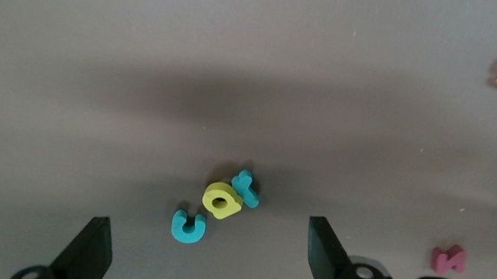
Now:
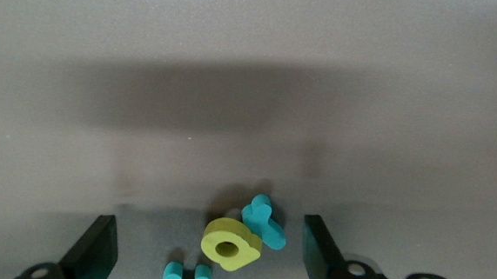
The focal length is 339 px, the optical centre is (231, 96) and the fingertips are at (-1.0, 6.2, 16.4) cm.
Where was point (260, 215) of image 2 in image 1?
[244, 183]
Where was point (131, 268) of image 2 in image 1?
[150, 212]
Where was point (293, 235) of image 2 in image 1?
[264, 200]
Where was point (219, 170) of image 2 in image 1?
[220, 151]
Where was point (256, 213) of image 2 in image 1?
[241, 181]
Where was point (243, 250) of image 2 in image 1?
[230, 204]
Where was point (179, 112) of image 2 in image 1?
[196, 108]
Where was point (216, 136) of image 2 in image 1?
[220, 128]
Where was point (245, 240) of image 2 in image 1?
[232, 197]
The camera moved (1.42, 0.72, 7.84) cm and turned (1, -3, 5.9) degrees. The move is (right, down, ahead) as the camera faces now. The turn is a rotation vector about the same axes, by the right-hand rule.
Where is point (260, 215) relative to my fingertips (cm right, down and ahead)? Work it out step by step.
In image 1: (244, 183)
Lens distortion: small
Corrected for the turn = (244, 183) rotated by (-1, 3, -5.9) degrees = (271, 187)
Shift in y = 187 - 215 = -28 px
Pixels from centre = 187 - 96 = 91 px
Depth = (focal length * move down - pixels from centre * move ahead) / shift = (339 * 0.72 - 91 * 7.84) / (-28) = (244.08 - 713.44) / (-28) = -469.36 / (-28) = 16.8 cm
Right of the camera = (x - centre x) * depth / focal length = (260 - 231) * 16.8 / 339 = 1.4 cm
Down from the camera = (y - centre y) * depth / focal length = (215 - 96) * 16.8 / 339 = 5.9 cm
From the fingertips = (right, down, depth) - fingertips = (1.4, 5.9, 16.8) - (-1.0, 6.2, 16.4) = (2.4, -0.3, 0.4) cm
Is that point where the fingertips would close? maybe
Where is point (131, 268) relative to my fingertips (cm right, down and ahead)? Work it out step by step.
In image 1: (150, 212)
Lens distortion: small
Corrected for the turn = (150, 212) rotated by (-1, 3, -5.9) degrees = (181, 224)
Shift in x = 181 - 131 = 50 px
Pixels from centre = 181 - 231 = -50 px
Depth = (focal length * move right - pixels from centre * move ahead) / shift = (339 * 1.42 - (-50) * 7.84) / 50 = (481.38 - (-392)) / 50 = 873.38 / 50 = 17.5 cm
Right of the camera = (x - centre x) * depth / focal length = (131 - 231) * 17.5 / 339 = -5.2 cm
Down from the camera = (y - centre y) * depth / focal length = (268 - 96) * 17.5 / 339 = 8.9 cm
From the fingertips = (right, down, depth) - fingertips = (-5.2, 8.9, 17.5) - (-1.0, 6.2, 16.4) = (-4.2, 2.7, 1.1) cm
Is that point where the fingertips would close? no
